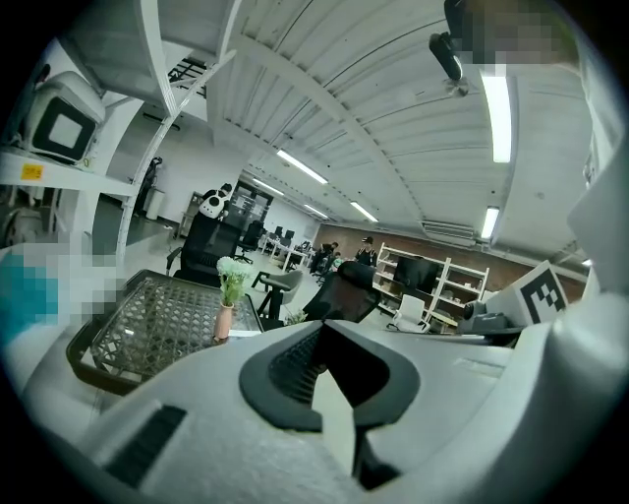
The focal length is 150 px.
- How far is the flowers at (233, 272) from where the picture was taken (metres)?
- About 0.43 metres.
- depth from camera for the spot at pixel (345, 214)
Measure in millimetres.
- Around 5285 millimetres.
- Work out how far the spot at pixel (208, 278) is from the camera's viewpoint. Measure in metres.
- Somewhere near 1.21 metres.
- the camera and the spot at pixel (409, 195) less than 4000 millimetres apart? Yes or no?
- Yes
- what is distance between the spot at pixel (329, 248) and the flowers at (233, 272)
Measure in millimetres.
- Estimated: 4371 millimetres.
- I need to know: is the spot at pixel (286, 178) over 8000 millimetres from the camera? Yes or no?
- No
